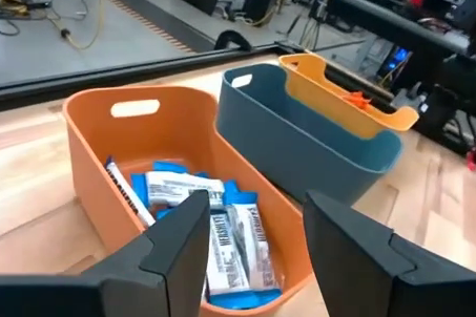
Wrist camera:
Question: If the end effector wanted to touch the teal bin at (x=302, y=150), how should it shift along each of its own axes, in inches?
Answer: 2.5 inches right, 2.5 inches down, 8.5 inches forward.

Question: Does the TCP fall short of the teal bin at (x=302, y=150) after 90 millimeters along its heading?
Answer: Yes.

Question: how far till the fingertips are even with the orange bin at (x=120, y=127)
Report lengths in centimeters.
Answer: 18.8 centimeters.

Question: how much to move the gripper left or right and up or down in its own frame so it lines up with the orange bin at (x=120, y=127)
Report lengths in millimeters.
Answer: 104 millimeters left, 32 millimeters down.

